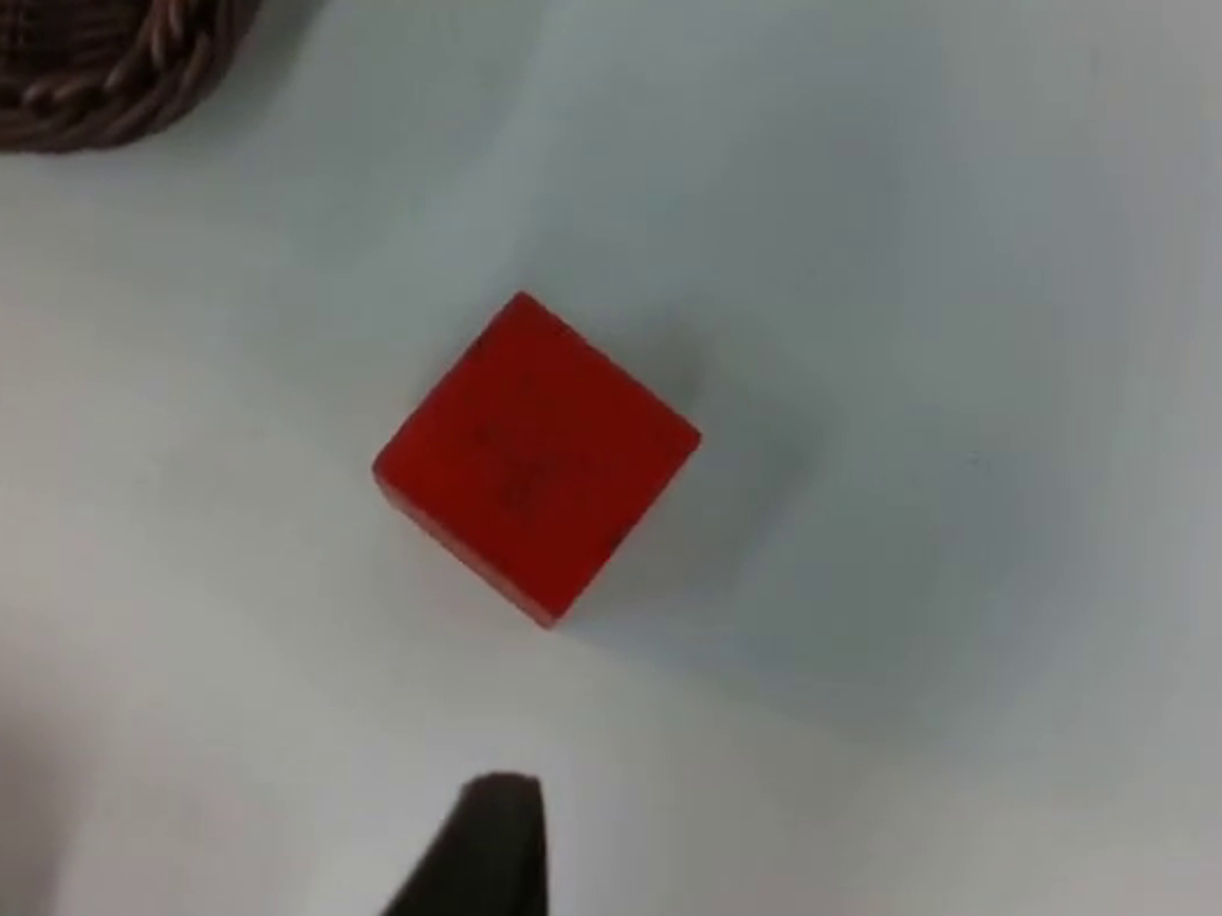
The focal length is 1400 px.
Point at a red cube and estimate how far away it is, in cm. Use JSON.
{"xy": [535, 454], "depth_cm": 28.5}
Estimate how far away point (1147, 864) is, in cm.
32.9
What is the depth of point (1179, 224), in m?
0.361
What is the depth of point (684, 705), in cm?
32.6
